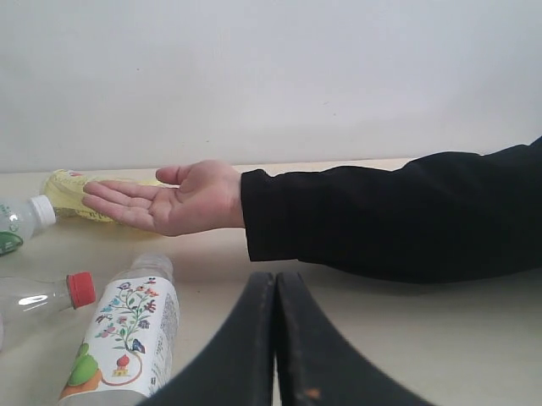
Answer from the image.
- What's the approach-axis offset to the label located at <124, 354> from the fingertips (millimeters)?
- 120 mm
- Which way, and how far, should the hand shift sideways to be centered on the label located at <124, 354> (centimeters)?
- 9.5 cm left
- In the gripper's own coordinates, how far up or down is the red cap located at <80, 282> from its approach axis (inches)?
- 5.8 in down
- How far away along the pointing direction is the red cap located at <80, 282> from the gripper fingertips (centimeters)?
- 23.7 cm
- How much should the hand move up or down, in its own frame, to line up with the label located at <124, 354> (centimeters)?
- 12.6 cm down
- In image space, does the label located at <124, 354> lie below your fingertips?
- yes
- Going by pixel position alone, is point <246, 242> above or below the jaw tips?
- above
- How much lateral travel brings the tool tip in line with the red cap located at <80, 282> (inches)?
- 6.9 in left
